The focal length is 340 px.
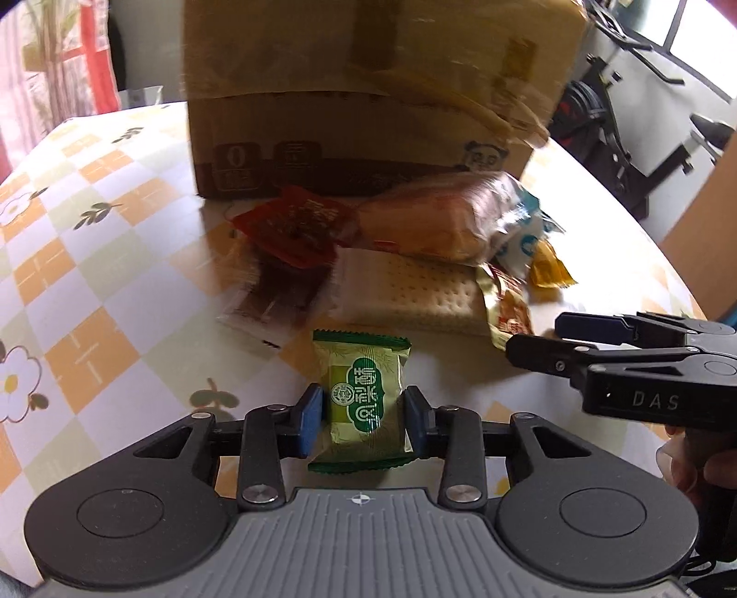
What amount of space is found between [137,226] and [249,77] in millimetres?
138

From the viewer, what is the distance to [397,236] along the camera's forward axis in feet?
0.67

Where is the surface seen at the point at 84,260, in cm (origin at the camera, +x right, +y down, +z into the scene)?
(-20.2, -3.7, 18.9)

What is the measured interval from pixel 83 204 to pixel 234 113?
0.17m

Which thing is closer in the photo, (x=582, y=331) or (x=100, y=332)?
(x=100, y=332)

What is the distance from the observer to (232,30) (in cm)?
13.9

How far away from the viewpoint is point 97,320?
0.17 meters

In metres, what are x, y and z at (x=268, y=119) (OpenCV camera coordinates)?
(-0.062, -0.128, 0.197)

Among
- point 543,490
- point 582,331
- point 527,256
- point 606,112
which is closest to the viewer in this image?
point 543,490

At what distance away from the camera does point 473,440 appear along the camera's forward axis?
0.265 feet

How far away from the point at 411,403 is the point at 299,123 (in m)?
0.19

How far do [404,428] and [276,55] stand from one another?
21.5 cm

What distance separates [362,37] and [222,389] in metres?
0.22

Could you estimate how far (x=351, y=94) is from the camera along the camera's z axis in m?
0.20

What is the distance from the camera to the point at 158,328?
0.564 feet

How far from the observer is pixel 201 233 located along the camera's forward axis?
0.22m

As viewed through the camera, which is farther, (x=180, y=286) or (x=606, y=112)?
(x=606, y=112)

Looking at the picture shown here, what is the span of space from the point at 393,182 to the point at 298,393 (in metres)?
0.18

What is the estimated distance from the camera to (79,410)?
0.436 feet

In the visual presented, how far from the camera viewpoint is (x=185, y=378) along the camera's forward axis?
0.16 m

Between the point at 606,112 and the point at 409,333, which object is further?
the point at 606,112

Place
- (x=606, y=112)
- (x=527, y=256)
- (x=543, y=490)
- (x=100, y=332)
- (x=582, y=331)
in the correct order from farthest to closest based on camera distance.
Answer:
(x=606, y=112) > (x=527, y=256) > (x=582, y=331) > (x=100, y=332) > (x=543, y=490)

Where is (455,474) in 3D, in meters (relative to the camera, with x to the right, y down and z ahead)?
(0.020, 0.035, 0.067)
